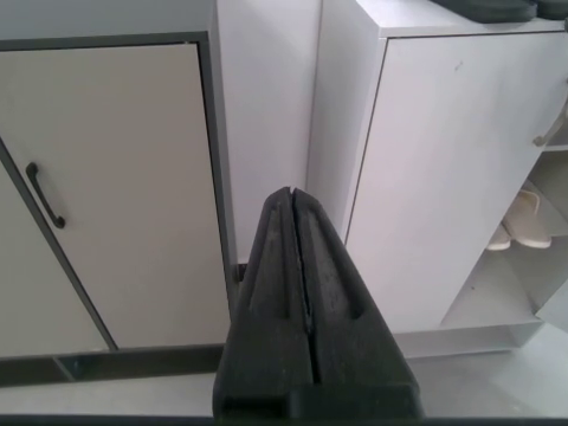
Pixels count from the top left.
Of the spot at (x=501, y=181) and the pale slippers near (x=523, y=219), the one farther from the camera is the pale slippers near (x=523, y=219).
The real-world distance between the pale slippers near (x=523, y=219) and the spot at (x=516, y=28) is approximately 495mm.
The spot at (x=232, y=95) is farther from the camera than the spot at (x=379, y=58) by 312mm.
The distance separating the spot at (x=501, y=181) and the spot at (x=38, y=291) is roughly 725mm.
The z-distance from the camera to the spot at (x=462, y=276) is 719mm.
